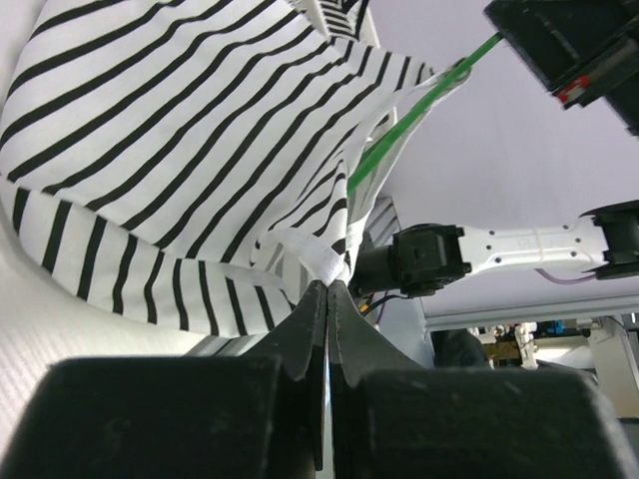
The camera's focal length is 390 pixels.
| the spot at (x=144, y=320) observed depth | 24.6 cm |
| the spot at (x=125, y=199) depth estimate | 24.7 cm |
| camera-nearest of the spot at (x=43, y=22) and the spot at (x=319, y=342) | The spot at (x=319, y=342) |
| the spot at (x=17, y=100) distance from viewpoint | 20.3 cm |
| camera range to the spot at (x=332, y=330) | 9.6 cm |
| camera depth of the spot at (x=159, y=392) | 3.2 cm |
